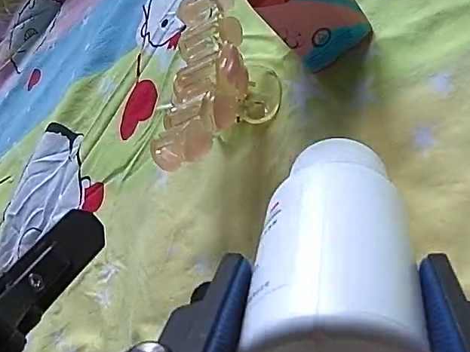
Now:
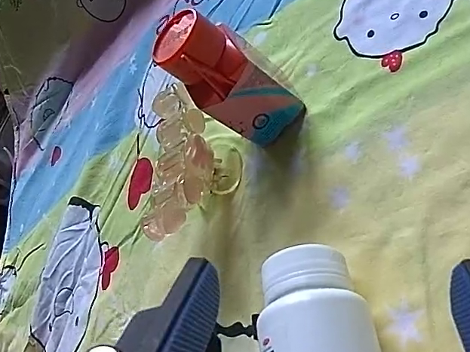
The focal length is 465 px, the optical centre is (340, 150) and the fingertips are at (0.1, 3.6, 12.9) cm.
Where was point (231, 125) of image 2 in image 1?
[286, 36]
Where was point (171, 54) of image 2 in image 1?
out of view
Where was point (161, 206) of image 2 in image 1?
[183, 127]
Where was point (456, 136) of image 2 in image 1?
out of view
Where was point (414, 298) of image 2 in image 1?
out of view
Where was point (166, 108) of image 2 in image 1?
[194, 15]
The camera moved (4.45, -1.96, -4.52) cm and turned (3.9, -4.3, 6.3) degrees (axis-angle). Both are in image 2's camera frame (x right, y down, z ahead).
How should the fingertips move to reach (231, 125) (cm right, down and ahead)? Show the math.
Match in image 1: (286, 36)
Lens distortion: small
With the camera's turn undone = (286, 36) rotated by (-3.9, 4.3, -6.3) degrees = (311, 74)
Disparity in x = 311 - 231 = 80 px
Pixels from centre = 311 - 340 = -29 px
Depth = (focal length * move right - pixels from centre * move ahead) / disparity = (465 * 4.45 - (-29) * (-4.52)) / 80 = (2069.25 - 131.08) / 80 = 1938.17 / 80 = 24.2 cm
Right of the camera = (x - centre x) * depth / focal length = (231 - 340) * 24.2 / 465 = -5.7 cm
Down from the camera = (y - centre y) * depth / focal length = (125 - 150) * 24.2 / 465 = -1.3 cm
Offset = (right, down, depth) - fingertips = (-5.7, -1.3, 24.2) - (0.1, 3.6, 12.9) = (-5.8, -4.9, 11.3) cm
Between the fingers? no
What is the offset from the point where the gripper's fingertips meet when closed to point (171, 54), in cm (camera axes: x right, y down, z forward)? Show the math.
Match in image 1: out of view, so can't triangulate
Depth: about 20.7 cm
Right of the camera: about -8.0 cm
Down from the camera: about -4.6 cm
Offset = (right, down, depth) - fingertips = (-8.0, -4.6, 20.7) - (0.1, 3.6, 12.9) = (-8.1, -8.2, 7.8) cm
Between the fingers? no
